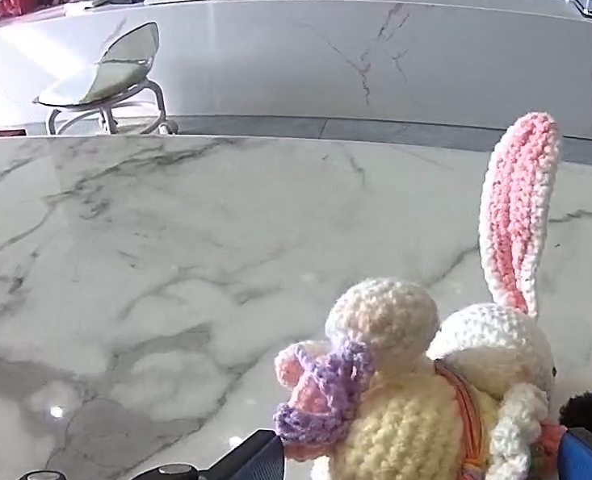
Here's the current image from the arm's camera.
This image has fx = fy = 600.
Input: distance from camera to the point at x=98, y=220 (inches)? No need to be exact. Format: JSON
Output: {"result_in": 15}
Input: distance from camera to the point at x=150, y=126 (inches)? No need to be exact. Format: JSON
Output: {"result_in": 54}
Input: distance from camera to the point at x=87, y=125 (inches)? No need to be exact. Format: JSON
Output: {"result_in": 52}
